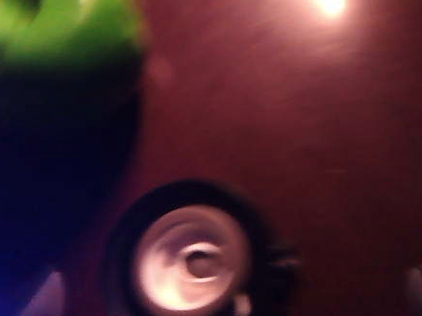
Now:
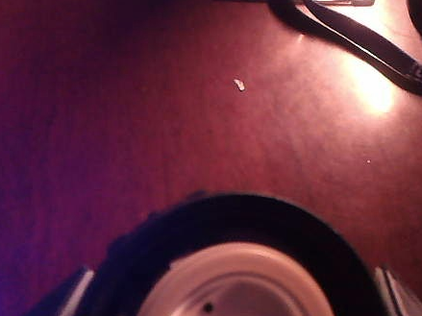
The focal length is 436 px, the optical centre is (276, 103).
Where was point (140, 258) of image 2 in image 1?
on the gripper
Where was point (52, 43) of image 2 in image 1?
out of view
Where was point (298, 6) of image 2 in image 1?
out of view
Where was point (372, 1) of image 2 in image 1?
out of view
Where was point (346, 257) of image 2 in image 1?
on the gripper
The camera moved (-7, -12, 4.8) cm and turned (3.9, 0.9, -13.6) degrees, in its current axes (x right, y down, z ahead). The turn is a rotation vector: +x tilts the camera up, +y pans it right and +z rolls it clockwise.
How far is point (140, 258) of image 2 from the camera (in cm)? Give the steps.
Same point in image 1: it moves with the camera, so can't triangulate
Depth ≈ 9.2 cm
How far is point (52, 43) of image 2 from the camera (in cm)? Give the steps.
Same point in image 1: out of view, so can't triangulate
Depth ≈ 24.2 cm
